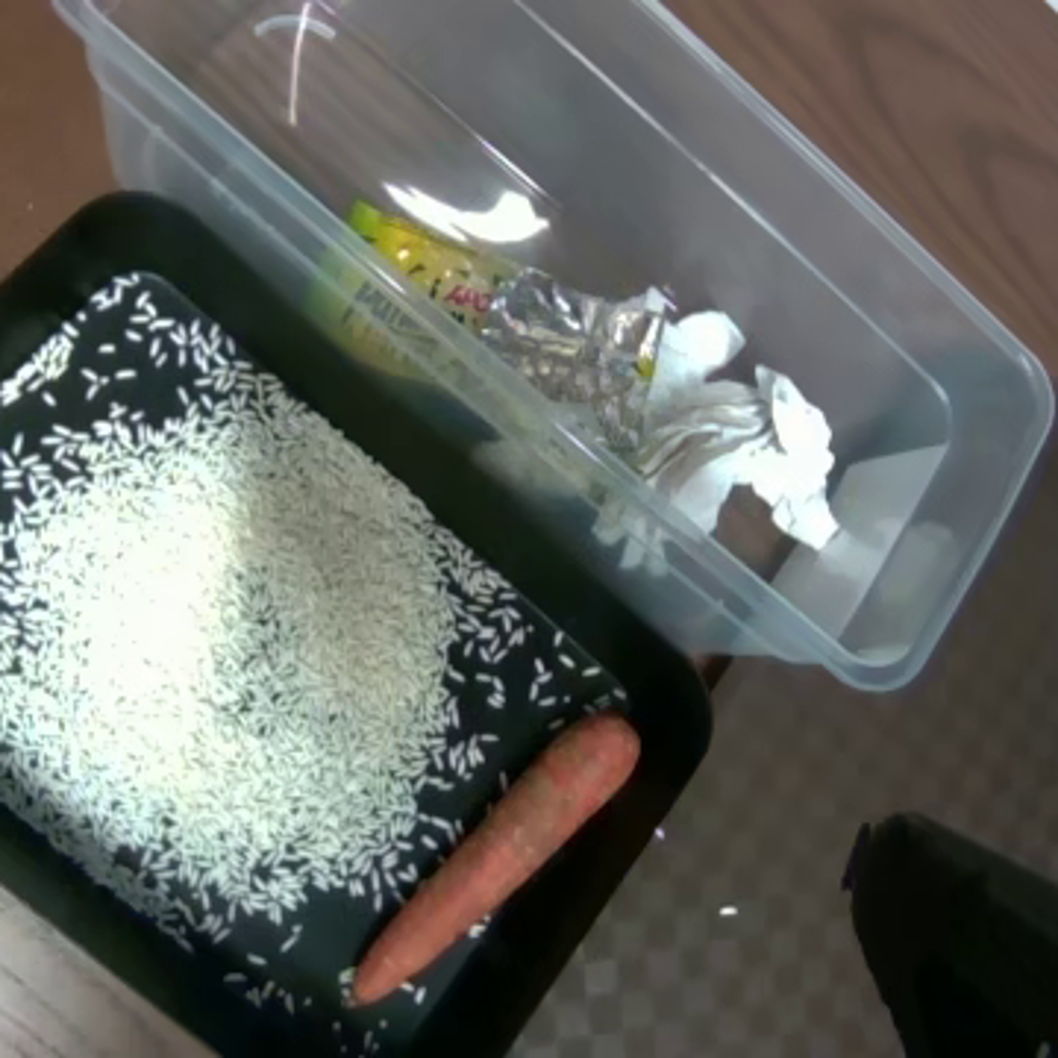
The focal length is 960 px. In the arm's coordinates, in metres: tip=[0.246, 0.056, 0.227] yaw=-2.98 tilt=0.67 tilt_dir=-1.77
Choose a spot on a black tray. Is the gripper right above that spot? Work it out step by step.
Black tray: pixel (130, 233)
Spot straight below the gripper: (201, 744)
Error right in the picture ≈ -0.032 m
Error up in the picture ≈ 0.169 m
Picture right, in the arm's axes = (cos(yaw), sin(yaw)) = (cos(-2.98), sin(-2.98)) = (-0.987, -0.161)
Picture up, in the arm's axes = (-sin(yaw), cos(yaw)) = (0.161, -0.987)
Move = error right * picture right + error up * picture up = -0.032 * (-0.987, -0.161) + 0.169 * (0.161, -0.987) = (0.059, -0.162) m
Goal = tip + move = (0.246, 0.056) + (0.059, -0.162) = (0.305, -0.106) m
Length of the move = sqrt(0.059^2 + (-0.162)^2) = 0.172 m
Lined up (within 0.02 m)? 0.172 >= 0.02, so no
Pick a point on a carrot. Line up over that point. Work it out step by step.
Carrot: pixel (580, 768)
Spot straight below the gripper: (201, 744)
Error right in the picture ≈ 0.123 m
Error up in the picture ≈ -0.007 m
Picture right, in the arm's axes = (cos(yaw), sin(yaw)) = (cos(-2.98), sin(-2.98)) = (-0.987, -0.161)
Picture up, in the arm's axes = (-sin(yaw), cos(yaw)) = (0.161, -0.987)
Move = error right * picture right + error up * picture up = 0.123 * (-0.987, -0.161) + (-0.007) * (0.161, -0.987) = (-0.123, -0.013) m
Goal = tip + move = (0.246, 0.056) + (-0.123, -0.013) = (0.123, 0.043) m
Length of the move = sqrt((-0.123)^2 + (-0.013)^2) = 0.124 m
Lined up already (within 0.02 m)? 0.124 >= 0.02, so no
